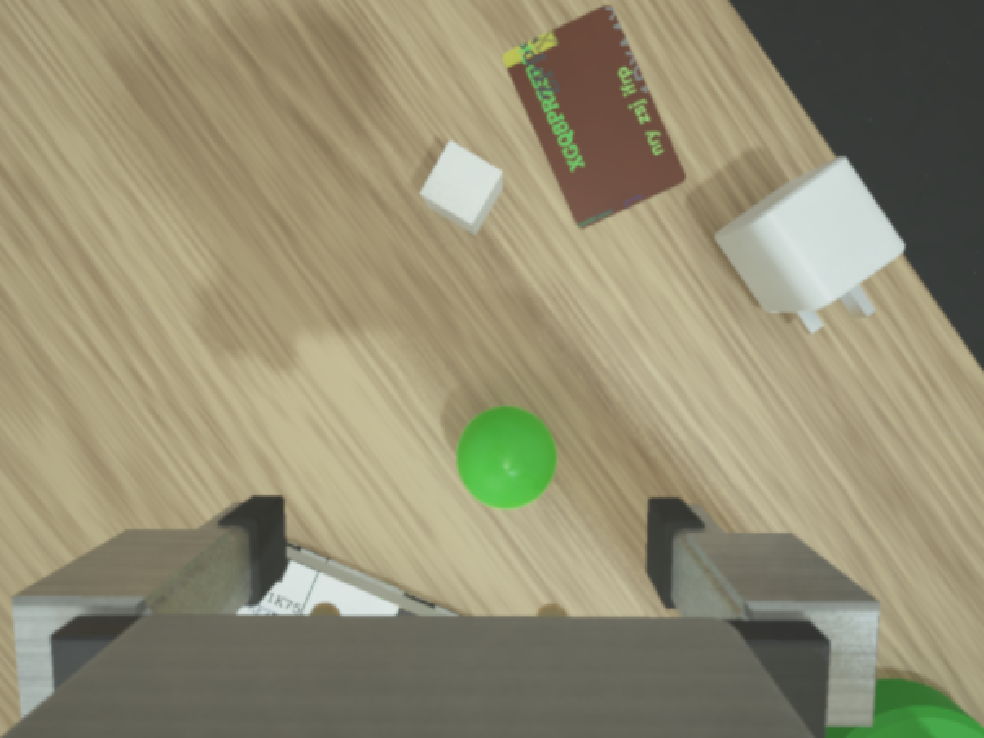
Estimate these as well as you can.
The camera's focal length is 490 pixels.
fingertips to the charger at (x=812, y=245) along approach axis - 6.4cm
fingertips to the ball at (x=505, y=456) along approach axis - 6.3cm
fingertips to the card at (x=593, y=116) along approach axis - 10.9cm
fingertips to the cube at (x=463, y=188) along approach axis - 8.4cm
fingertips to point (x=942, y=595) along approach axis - 10.4cm
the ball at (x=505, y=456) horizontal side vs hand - Right
